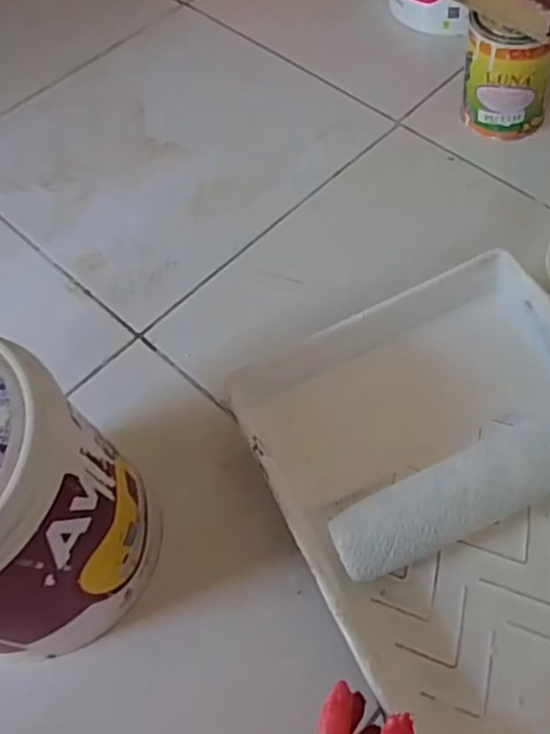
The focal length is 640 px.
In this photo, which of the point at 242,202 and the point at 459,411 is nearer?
the point at 459,411

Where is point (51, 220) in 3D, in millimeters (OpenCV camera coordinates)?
(-242, -164, 778)

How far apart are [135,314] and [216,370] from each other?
0.377 ft

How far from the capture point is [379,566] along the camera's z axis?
442 millimetres

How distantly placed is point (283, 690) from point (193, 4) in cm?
90.6

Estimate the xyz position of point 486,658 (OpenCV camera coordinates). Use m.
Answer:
(0.150, 0.206, 0.426)

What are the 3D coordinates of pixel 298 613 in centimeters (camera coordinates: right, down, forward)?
(2.2, 20.1, 51.9)

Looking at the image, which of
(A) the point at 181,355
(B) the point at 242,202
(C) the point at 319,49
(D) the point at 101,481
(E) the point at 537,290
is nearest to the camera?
(D) the point at 101,481

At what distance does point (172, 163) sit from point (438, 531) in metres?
0.55

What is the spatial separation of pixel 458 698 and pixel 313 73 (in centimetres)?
74.9

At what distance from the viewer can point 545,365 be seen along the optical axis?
531 millimetres

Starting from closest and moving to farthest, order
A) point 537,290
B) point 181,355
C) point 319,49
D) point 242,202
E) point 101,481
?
1. point 101,481
2. point 537,290
3. point 181,355
4. point 242,202
5. point 319,49

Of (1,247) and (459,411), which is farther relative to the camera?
(1,247)

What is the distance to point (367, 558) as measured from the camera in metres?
0.44

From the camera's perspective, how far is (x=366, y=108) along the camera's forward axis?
0.79 metres

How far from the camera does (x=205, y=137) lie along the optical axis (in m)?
0.80

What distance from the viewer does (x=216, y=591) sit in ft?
1.79

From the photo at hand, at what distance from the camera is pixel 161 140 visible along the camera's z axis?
0.82 metres

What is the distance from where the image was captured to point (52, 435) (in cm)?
40.4

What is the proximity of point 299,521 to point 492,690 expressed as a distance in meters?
0.18

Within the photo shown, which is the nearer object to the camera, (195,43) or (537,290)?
(537,290)

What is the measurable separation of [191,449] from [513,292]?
0.32 m

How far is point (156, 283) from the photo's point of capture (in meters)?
0.70
